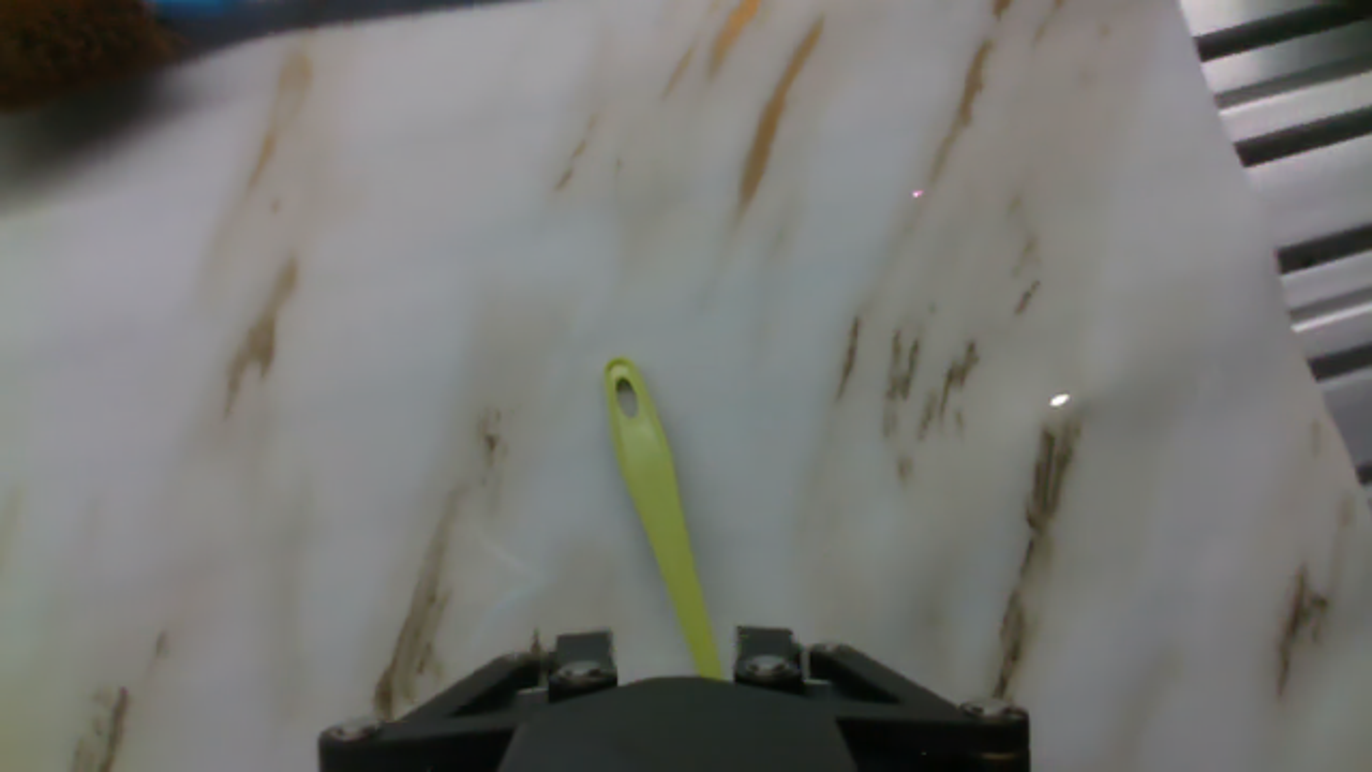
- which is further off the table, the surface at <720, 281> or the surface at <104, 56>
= surface at <104, 56>
